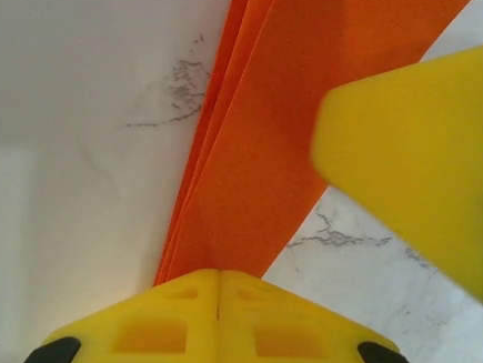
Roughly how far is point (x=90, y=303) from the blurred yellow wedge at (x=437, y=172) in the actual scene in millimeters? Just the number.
62
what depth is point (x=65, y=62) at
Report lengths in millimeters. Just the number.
69
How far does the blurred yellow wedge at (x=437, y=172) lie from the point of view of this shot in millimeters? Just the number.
58
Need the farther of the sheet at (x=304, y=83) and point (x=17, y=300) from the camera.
sheet at (x=304, y=83)
